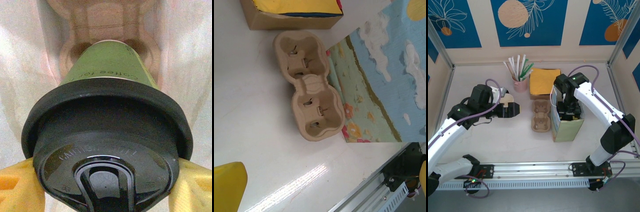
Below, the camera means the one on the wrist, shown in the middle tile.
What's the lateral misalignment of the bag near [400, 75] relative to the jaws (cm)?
9.8 centimetres right

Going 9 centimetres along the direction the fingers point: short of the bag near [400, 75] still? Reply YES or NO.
YES

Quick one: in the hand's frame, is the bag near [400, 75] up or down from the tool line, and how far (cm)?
0.4 centimetres up

